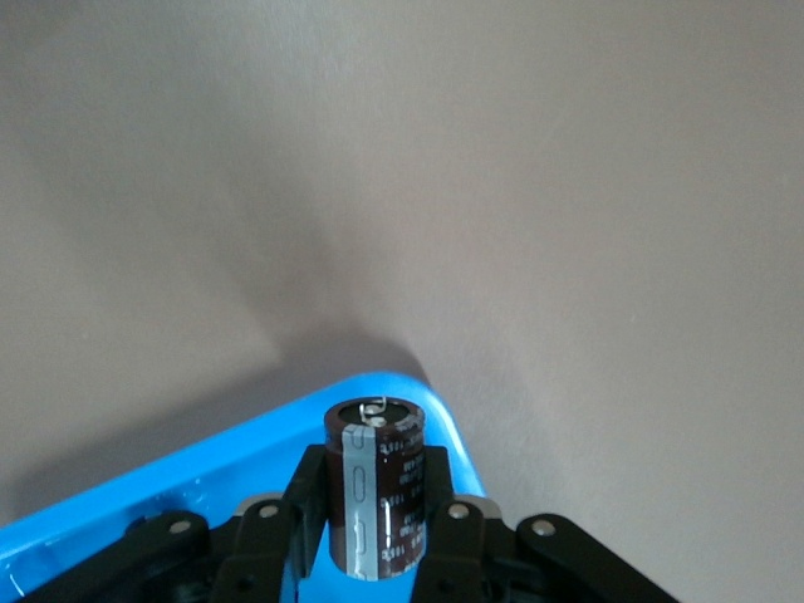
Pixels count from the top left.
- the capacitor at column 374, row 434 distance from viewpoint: 5.1 inches
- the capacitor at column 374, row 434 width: 1.0 inches
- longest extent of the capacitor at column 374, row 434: 2.0 inches
